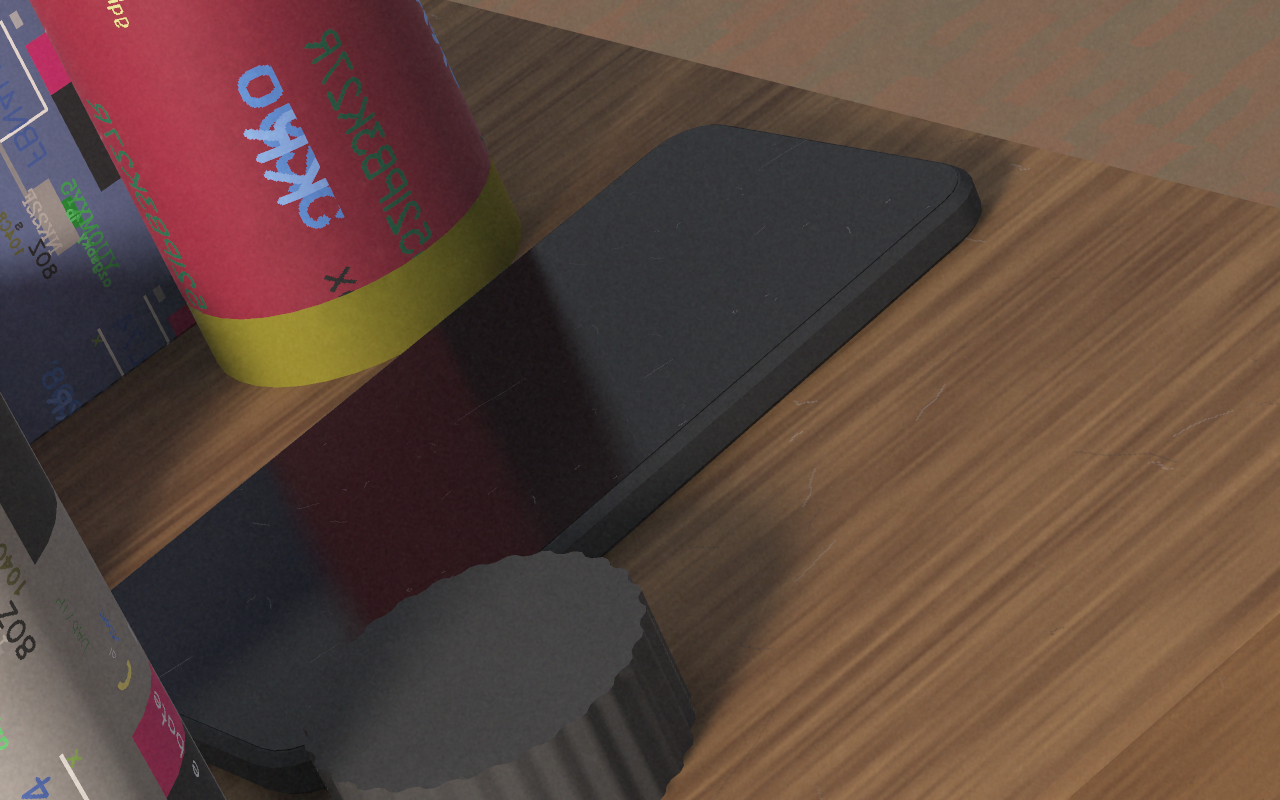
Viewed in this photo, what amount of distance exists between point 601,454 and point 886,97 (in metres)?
1.55

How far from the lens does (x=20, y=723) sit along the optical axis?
1.573 ft

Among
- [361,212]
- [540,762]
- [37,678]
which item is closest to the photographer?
[37,678]

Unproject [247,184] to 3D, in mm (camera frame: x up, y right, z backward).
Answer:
(37, -67, -649)

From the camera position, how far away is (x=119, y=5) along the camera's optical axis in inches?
24.94

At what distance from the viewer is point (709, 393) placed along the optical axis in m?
0.60

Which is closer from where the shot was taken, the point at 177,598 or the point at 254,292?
the point at 177,598

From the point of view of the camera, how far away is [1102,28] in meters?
2.10

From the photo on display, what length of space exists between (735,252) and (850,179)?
0.94 inches

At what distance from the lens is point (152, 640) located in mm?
602

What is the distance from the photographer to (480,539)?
1.936ft

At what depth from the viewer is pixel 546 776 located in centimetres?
51.9

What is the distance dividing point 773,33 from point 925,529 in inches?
67.02

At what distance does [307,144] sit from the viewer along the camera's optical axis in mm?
647

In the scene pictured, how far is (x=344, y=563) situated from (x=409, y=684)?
0.06 m

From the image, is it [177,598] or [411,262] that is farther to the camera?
[411,262]

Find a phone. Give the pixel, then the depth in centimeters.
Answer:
(537,415), 61.5 centimeters

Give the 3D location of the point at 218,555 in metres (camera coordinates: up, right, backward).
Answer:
(-0.025, -0.068, -0.617)
